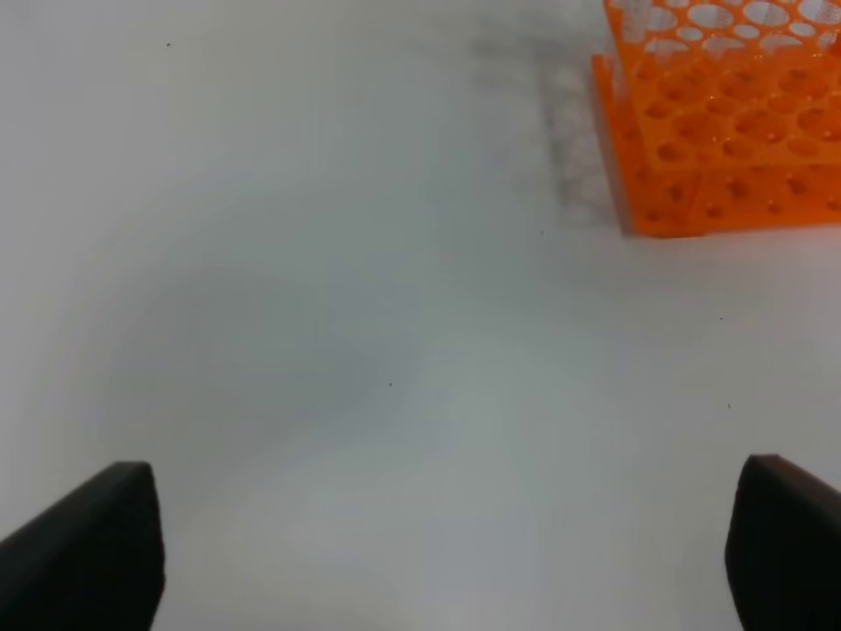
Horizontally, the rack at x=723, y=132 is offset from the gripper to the right.
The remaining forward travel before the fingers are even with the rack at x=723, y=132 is 35.5 centimetres.
